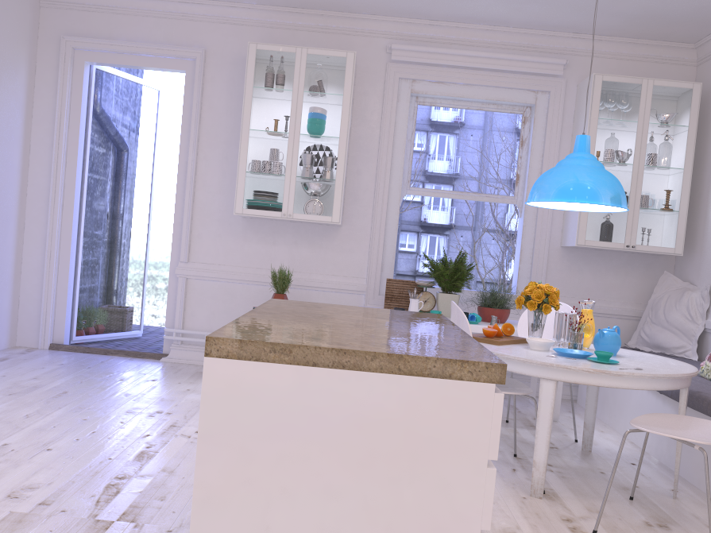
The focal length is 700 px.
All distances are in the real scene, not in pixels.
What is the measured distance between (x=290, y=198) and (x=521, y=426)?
7.75 feet

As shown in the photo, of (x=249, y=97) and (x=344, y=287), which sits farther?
(x=344, y=287)

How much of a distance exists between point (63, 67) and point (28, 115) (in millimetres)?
487

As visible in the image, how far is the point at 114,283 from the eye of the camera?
6.45 metres

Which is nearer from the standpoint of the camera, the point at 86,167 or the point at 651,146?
the point at 651,146

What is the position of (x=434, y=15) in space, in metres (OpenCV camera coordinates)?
(0.61, -1.96, 5.55)

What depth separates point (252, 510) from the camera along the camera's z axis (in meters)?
1.53

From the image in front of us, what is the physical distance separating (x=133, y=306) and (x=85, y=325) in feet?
1.95

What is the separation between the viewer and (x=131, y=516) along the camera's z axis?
8.46 ft

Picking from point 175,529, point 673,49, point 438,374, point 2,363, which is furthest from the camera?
point 673,49

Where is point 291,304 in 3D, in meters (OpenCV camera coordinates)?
(-0.23, 0.14, 2.49)

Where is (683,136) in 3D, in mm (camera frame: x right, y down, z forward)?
(2478, -983, 5357)

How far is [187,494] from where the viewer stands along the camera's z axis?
285 centimetres

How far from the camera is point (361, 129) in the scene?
18.9ft

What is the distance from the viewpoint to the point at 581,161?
388cm

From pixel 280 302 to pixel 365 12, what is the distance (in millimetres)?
3755

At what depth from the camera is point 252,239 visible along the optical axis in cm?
578

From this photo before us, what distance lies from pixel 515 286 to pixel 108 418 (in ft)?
11.2

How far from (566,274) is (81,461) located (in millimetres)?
4051

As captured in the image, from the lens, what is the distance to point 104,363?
5430 mm

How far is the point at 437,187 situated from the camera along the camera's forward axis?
5912 mm

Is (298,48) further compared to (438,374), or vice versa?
(298,48)

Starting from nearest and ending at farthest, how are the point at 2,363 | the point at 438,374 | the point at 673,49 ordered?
the point at 438,374
the point at 2,363
the point at 673,49
